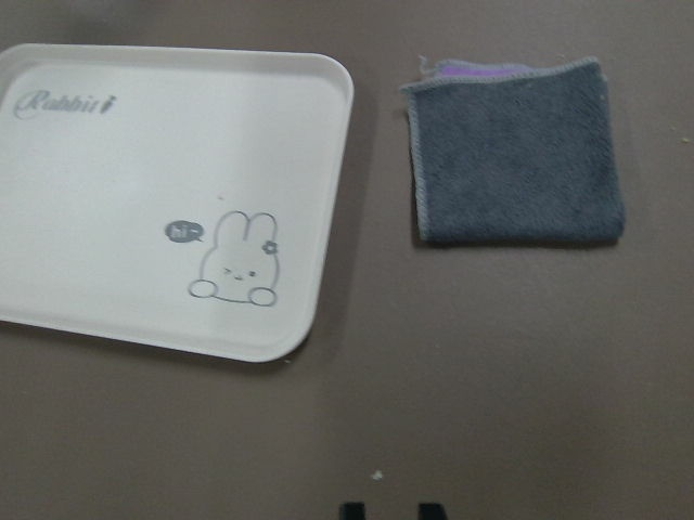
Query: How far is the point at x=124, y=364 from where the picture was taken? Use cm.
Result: ~32.2 centimeters
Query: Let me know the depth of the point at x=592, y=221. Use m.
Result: ~0.294 meters
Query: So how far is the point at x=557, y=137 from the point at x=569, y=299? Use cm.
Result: ~10.4 centimeters
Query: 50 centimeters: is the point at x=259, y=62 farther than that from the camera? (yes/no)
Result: No
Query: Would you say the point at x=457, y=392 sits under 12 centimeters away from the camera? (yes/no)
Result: No
